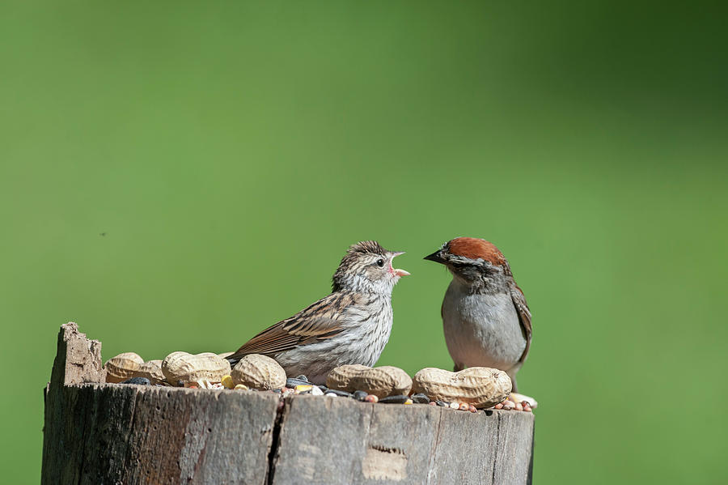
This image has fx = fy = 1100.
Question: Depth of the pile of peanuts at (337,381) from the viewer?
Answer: Approximately 47cm.

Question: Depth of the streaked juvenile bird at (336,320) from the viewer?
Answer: Approximately 58cm.

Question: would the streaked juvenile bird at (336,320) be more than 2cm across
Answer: Yes

